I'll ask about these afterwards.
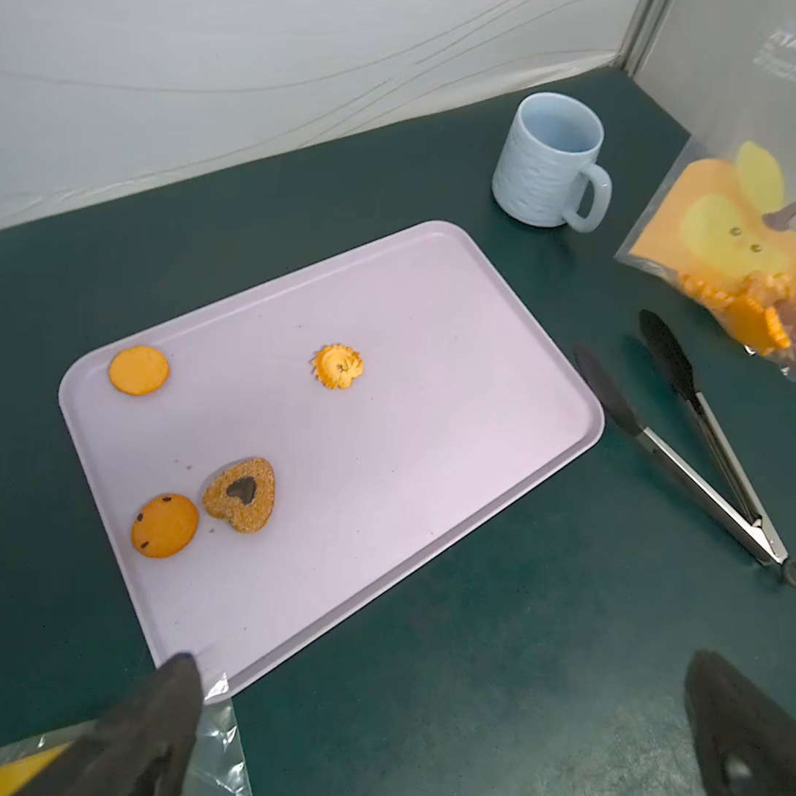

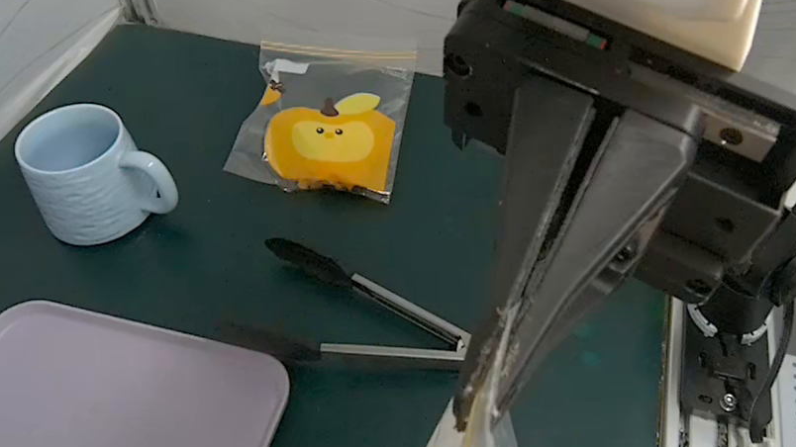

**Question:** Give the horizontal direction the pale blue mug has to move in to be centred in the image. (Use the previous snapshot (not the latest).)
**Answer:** Left

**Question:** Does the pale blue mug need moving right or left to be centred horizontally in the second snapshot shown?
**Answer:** Right

